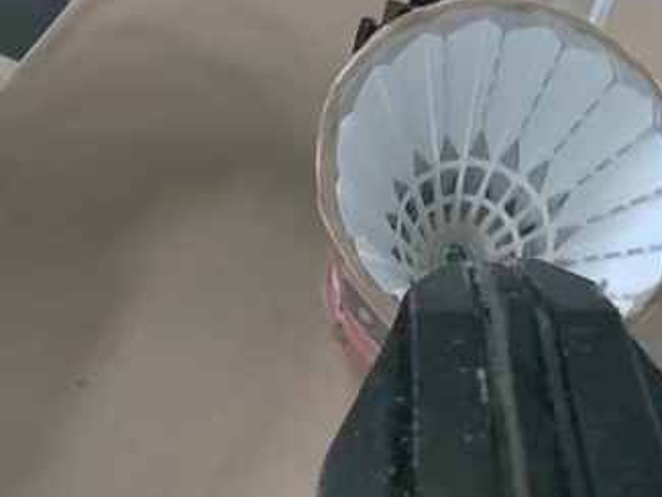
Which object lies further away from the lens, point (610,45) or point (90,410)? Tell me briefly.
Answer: Probably point (90,410).
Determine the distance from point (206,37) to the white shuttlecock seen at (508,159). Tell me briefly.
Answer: About 8.3 in, straight-line.
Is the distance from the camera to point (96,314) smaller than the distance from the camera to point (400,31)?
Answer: No.
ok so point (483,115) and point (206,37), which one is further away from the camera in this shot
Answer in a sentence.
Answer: Point (206,37) is farther.
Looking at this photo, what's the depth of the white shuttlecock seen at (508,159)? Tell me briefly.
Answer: Approximately 6.8 in.
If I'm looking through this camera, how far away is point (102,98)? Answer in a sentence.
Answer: The camera is 12.6 in from point (102,98).
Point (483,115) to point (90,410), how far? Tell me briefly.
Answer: Somewhere around 5.8 in.
